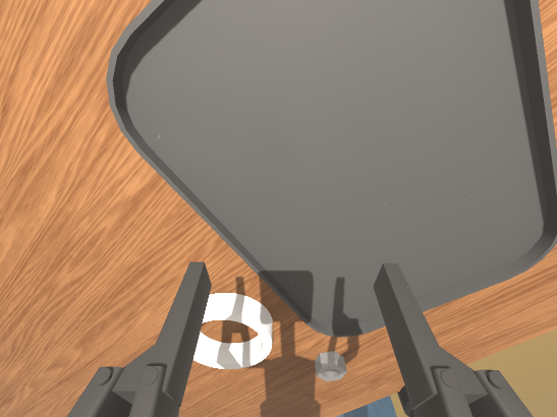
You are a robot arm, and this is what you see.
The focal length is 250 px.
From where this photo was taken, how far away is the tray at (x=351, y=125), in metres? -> 0.167 m
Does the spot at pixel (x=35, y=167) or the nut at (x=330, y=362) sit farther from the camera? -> the nut at (x=330, y=362)
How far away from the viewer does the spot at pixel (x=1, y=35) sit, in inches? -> 5.7 in
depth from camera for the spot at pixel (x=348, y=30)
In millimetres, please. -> 141 mm
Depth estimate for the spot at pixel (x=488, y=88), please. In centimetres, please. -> 15.5 cm
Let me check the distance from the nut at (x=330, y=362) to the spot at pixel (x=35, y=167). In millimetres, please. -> 339 mm
